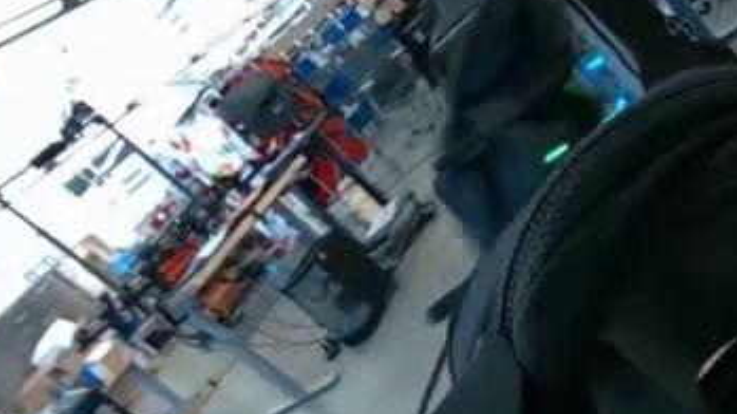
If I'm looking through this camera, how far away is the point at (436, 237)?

Around 4441 mm

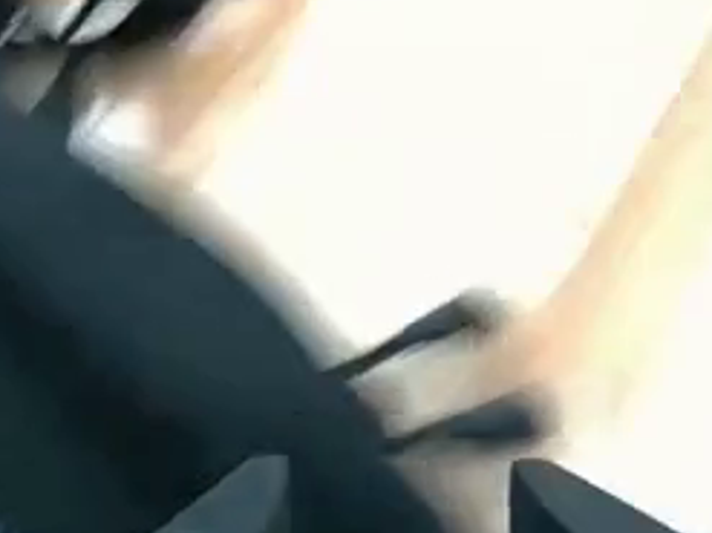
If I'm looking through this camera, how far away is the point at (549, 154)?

Around 241 mm

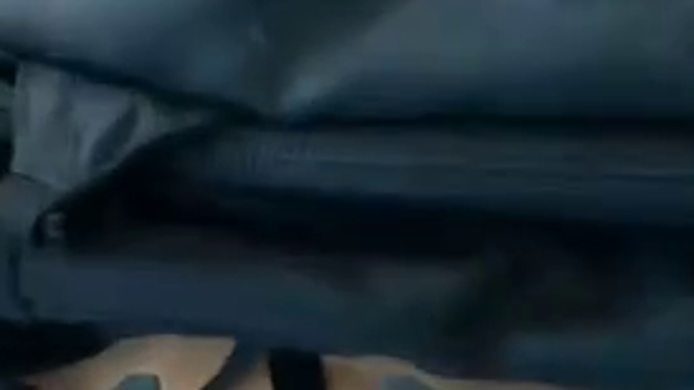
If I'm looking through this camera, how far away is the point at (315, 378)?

Around 233 mm

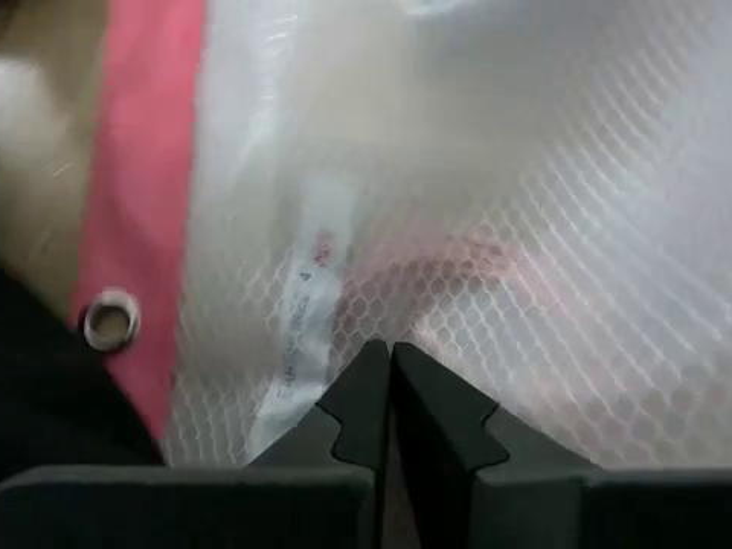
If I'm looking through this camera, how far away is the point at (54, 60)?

Around 138 mm

